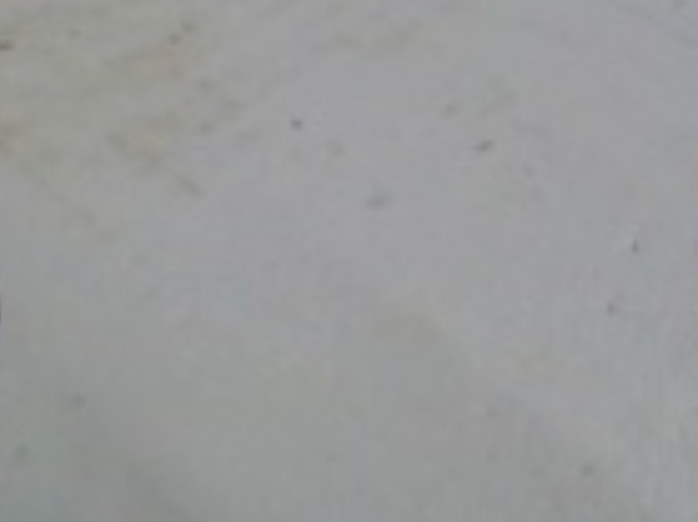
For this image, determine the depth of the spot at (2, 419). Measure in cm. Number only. 20
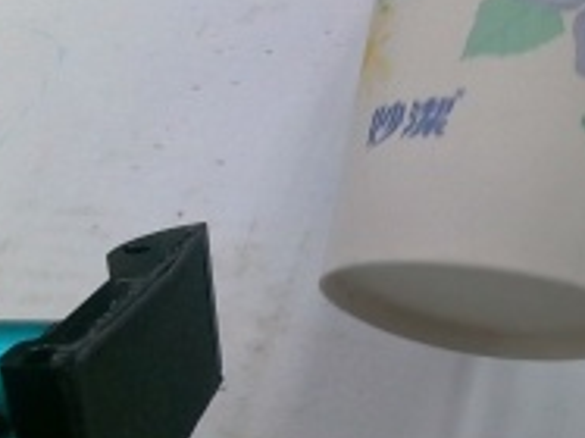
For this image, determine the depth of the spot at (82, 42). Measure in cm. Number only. 39
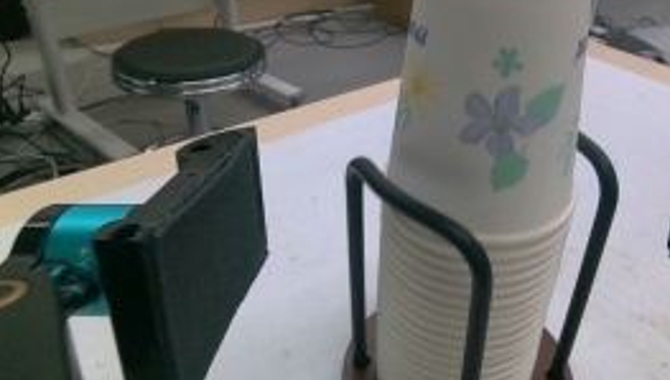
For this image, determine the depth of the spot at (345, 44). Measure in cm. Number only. 245
